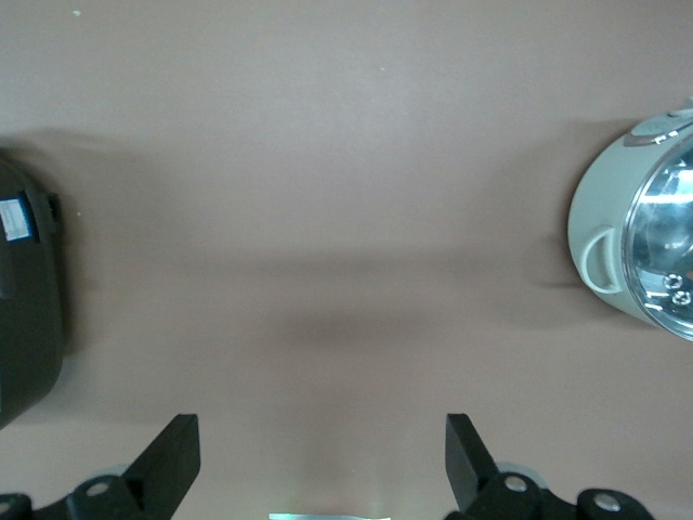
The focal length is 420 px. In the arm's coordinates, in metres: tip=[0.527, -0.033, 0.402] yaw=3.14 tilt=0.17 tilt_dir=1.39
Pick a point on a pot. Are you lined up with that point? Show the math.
Pot: at (633, 255)
Spot straight below the gripper: (350, 233)
Offset right in the picture ≈ 0.294 m
Offset up in the picture ≈ -0.006 m
Picture right, in the arm's axes = (cos(yaw), sin(yaw)) = (cos(3.14), sin(3.14)) = (-1.000, 0.002)
Picture up, in the arm's axes = (-sin(yaw), cos(yaw)) = (-0.002, -1.000)
Move = offset right · picture right + offset up · picture up = 0.294 · (-1.000, 0.002) + (-0.006) · (-0.002, -1.000) = (-0.294, 0.007) m
New position = tip + move = (0.527, -0.033) + (-0.294, 0.007) = (0.233, -0.026) m
Length of the move = √((-0.294)² + 0.007²) = 0.294 m
Lined up (within 0.02 m)? 0.294 ≥ 0.02, so no
